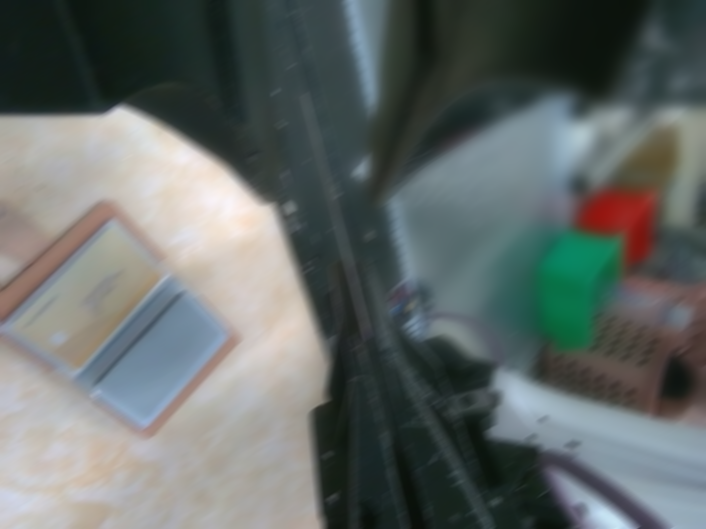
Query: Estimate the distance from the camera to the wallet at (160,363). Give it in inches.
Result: 13.3
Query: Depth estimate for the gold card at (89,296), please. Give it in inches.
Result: 11.7
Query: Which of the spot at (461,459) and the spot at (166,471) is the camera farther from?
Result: spot at (166,471)
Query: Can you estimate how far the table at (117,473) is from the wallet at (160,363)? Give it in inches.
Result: 3.8
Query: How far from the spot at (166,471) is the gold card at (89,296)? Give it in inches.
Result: 6.8
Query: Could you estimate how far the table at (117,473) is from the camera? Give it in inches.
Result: 13.7
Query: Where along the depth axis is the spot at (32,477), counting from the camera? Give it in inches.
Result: 12.0
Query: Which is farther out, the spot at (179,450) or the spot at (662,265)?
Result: spot at (662,265)
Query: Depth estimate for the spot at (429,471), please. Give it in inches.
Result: 6.1
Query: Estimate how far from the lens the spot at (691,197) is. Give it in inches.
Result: 175.0
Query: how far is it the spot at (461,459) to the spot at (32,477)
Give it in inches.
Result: 11.6
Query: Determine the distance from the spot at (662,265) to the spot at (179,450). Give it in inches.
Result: 152.8
